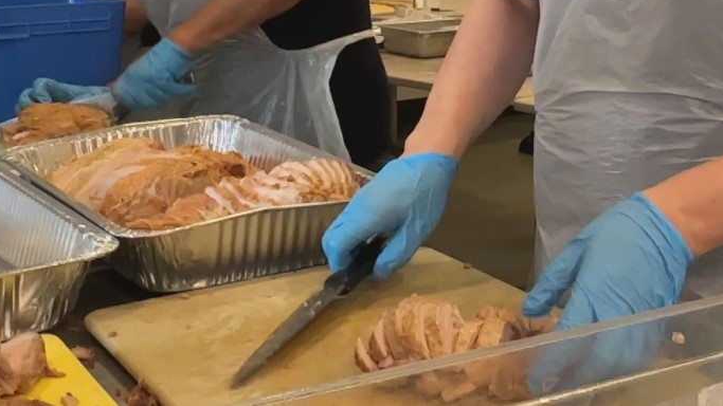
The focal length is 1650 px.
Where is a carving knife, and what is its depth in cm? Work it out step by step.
Location: (313, 308)
Endpoints: (231, 386), (387, 238)
Apparent size = √((387 - 231)² + (386 - 238)²) = 215 px
Real size ≈ 20.5 cm
Depth = focal length × real size / apparent size = 1650 × 20.5 / 215 = 157.3 cm
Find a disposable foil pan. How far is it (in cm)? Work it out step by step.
Location: (199, 240)
Endpoints: (1, 155), (321, 235)
Apparent size = √((321 - 1)² + (235 - 155)²) = 330 px
Real size ≈ 34.3 cm
Depth = focal length × real size / apparent size = 1650 × 34.3 / 330 = 171.5 cm
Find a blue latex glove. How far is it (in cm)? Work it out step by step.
Location: (610, 291)
Endpoints: (546, 391), (656, 207)
Apparent size = √((656 - 546)² + (391 - 207)²) = 214 px
Real size ≈ 19.6 cm
Depth = focal length × real size / apparent size = 1650 × 19.6 / 214 = 151.1 cm
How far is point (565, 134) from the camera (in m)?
1.806
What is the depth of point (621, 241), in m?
1.507
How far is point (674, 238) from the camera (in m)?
1.530
